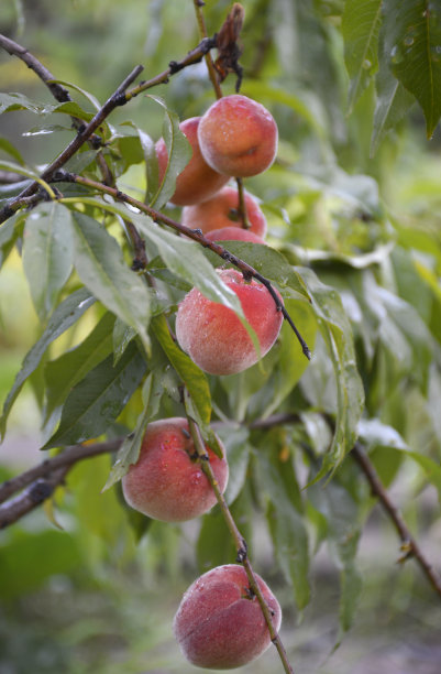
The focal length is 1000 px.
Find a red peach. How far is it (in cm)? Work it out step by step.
Position in the image: (225, 327)
Opposite edges: (183, 348), (280, 300)
Apparent size = √((280 − 183)² + (348 − 300)²) = 108 px
Physical size ≈ 6.2 cm
Distance = focal length × physical size / apparent size = 1000 × 6.2 / 108 = 57.4 cm
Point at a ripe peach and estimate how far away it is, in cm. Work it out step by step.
Position in the image: (172, 475)
Opposite edges: (165, 419), (177, 521)
Apparent size = √((177 − 165)² + (521 − 419)²) = 103 px
Physical size ≈ 6.3 cm
Distance = focal length × physical size / apparent size = 1000 × 6.3 / 103 = 61.2 cm
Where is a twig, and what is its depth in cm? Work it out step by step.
Position in the image: (190, 235)
Opposite edges: (61, 171), (309, 351)
Apparent size = √((309 − 61)² + (351 − 171)²) = 306 px
Physical size ≈ 16.9 cm
Distance = focal length × physical size / apparent size = 1000 × 16.9 / 306 = 55.2 cm
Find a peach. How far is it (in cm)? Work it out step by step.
Position in the image: (224, 619)
Opposite edges: (191, 663), (256, 575)
Apparent size = √((256 − 191)² + (663 − 575)²) = 109 px
Physical size ≈ 6.4 cm
Distance = focal length × physical size / apparent size = 1000 × 6.4 / 109 = 58.7 cm
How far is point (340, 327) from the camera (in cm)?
60.7
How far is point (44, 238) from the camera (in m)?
0.486
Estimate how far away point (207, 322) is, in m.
0.570
